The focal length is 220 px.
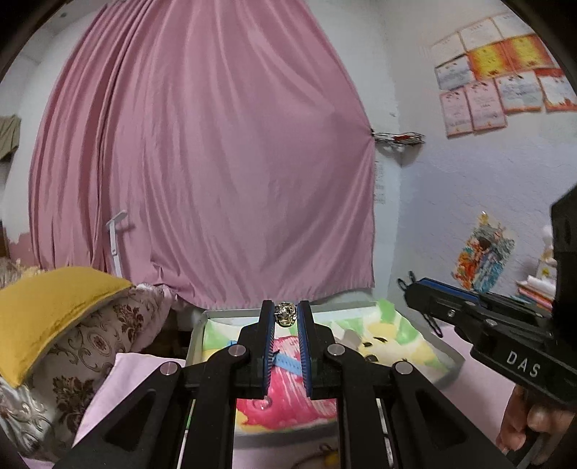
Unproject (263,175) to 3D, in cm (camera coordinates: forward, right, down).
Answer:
(109.4, -11.3, -38.7)

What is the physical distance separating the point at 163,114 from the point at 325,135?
906 millimetres

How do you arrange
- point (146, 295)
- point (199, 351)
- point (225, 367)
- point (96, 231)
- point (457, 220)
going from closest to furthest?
point (225, 367), point (199, 351), point (146, 295), point (457, 220), point (96, 231)

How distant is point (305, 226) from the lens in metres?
1.19

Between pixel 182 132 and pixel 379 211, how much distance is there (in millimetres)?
1225

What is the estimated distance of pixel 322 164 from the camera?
1.11 metres

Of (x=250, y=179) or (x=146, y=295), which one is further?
(x=250, y=179)

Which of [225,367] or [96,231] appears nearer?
[225,367]

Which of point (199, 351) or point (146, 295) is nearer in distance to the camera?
point (199, 351)

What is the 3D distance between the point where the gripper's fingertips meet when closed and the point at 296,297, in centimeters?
115.2

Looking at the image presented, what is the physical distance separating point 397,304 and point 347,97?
1333mm

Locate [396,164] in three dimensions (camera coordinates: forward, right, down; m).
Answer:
(1.223, 0.719, -0.556)

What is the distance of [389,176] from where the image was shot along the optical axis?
123.3cm

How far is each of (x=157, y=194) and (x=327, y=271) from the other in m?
1.03

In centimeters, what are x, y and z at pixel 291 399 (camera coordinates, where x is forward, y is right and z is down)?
(20.9, 0.7, 16.7)

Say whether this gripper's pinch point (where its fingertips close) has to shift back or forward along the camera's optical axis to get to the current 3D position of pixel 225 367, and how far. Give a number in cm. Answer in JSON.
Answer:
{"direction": "back", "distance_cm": 6.4}

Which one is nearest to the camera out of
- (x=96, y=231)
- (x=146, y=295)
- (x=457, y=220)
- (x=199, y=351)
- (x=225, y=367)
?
(x=225, y=367)

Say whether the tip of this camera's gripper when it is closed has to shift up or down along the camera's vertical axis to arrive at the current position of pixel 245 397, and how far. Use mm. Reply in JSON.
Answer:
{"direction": "down", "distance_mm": 17}

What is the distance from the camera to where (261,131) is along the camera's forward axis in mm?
1027

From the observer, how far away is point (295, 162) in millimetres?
1094

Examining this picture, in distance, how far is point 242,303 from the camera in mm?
1227

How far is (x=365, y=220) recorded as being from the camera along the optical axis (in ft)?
4.06

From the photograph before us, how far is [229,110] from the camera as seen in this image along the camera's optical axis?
38.39 inches

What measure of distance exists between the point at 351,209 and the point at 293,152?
1.485 ft

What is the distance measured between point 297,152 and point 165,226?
0.80 m

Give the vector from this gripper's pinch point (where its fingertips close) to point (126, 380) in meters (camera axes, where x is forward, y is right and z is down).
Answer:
(0.061, -0.202, 0.129)

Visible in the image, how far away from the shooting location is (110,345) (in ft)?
1.39
